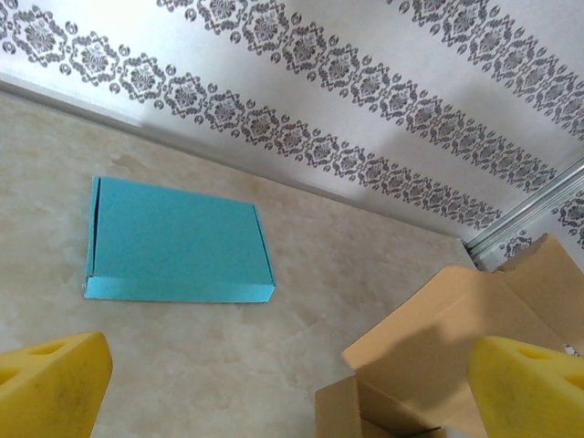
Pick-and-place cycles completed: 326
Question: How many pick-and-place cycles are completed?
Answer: 326 pick-and-place cycles have been completed.

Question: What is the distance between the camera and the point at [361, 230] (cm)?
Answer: 65.6 cm

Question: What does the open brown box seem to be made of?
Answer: It seems to be made of cardboard.

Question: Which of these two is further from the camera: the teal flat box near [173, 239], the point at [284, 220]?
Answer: The point at [284, 220]

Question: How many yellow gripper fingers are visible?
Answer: Two

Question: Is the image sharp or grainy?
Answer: The image looks somewhat soft and grainy.

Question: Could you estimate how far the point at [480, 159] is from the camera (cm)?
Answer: 69.0 cm

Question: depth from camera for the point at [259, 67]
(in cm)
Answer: 49.7 cm

